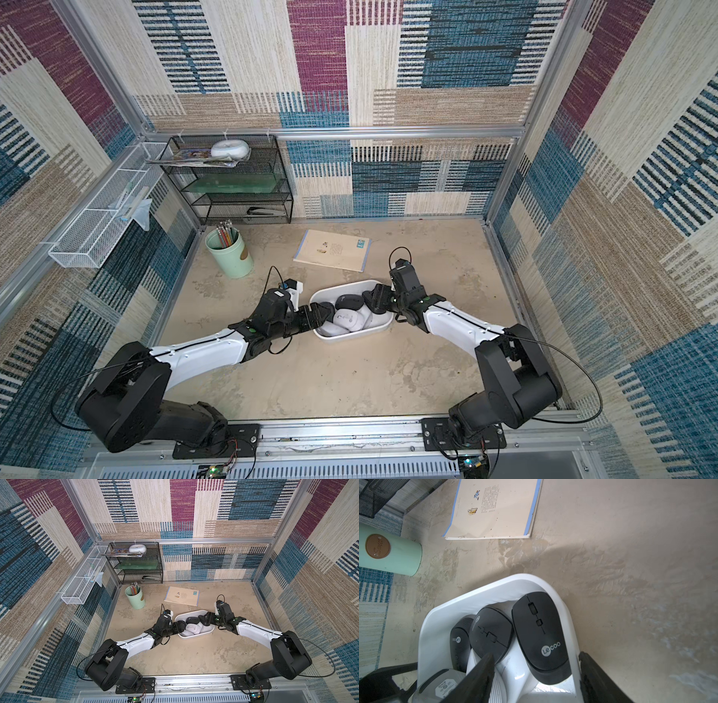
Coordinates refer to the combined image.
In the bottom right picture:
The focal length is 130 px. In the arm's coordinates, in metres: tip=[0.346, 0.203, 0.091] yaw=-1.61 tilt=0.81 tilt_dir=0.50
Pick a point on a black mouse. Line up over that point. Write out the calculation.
Black mouse: pixel (539, 633)
Going straight down, the gripper lands at: (552, 652)
Gap right in the picture ~ -0.014 m
Gap up in the picture ~ 0.014 m
Picture right, in the arm's axes = (cos(yaw), sin(yaw)) = (cos(-1.61), sin(-1.61)) = (-0.039, -0.999)
Picture up, in the arm's axes = (-sin(yaw), cos(yaw)) = (0.999, -0.039)
Move = gap right * picture right + gap up * picture up = -0.014 * (-0.039, -0.999) + 0.014 * (0.999, -0.039) = (0.015, 0.013) m
Goal = tip + move = (0.346, 0.203) + (0.015, 0.013) = (0.361, 0.216) m
Length of the move = sqrt(0.015**2 + 0.013**2) = 0.01985 m
Lined up before moving (within 0.02 m)? 0.01985 < 0.02, so yes
